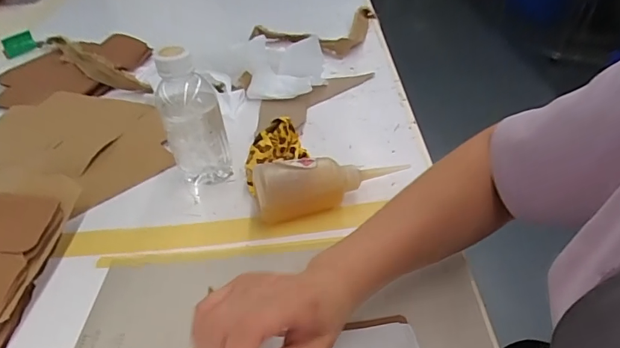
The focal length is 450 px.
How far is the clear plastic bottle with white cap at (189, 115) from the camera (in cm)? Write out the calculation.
Opposite edges: (172, 46), (209, 183)
True size ≈ 16.9 cm
Size in pixels = √((209 - 172)² + (183 - 46)²) = 142 px
Distance = focal length × true size / size in pixels = 450 × 16.9 / 142 = 53.6 cm
